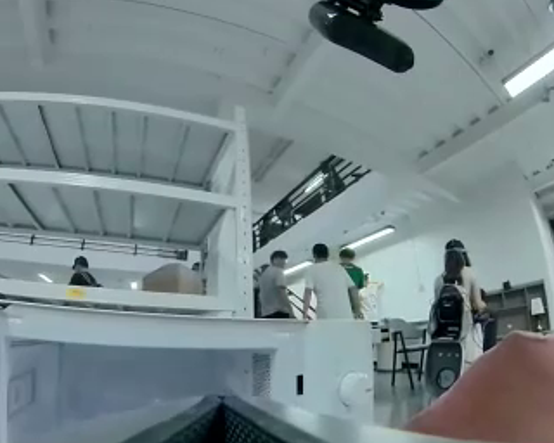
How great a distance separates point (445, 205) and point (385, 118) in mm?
2093

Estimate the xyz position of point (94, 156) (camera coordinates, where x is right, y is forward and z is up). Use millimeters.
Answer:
(-982, 1232, 403)

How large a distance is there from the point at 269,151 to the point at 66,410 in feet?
14.051

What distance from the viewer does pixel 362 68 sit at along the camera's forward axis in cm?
205.9

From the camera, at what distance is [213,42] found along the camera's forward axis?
5.740 ft

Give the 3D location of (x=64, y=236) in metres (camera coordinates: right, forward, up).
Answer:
(-1.147, 1.141, -0.038)

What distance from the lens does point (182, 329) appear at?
0.704 feet

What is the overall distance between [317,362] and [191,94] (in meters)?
2.126

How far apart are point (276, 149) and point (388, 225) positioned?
2152mm

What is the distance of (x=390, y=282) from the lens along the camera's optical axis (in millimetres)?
4278

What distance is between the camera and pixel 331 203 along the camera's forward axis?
165.24 inches

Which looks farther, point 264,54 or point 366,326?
point 264,54

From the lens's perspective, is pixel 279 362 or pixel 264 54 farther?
pixel 264 54

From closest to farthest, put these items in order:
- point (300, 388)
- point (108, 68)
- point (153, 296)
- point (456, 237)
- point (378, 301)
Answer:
point (300, 388) → point (153, 296) → point (108, 68) → point (456, 237) → point (378, 301)

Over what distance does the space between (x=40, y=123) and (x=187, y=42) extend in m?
1.228

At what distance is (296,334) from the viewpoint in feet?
0.910

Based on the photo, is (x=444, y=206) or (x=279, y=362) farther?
(x=444, y=206)

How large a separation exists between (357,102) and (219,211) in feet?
6.256

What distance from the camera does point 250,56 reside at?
1.898 meters

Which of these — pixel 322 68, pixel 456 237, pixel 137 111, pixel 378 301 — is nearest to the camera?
pixel 137 111

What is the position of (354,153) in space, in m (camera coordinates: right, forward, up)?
(0.753, 2.606, 0.671)

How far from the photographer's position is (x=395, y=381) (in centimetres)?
276.5

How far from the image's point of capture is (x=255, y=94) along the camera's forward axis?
2.171 m
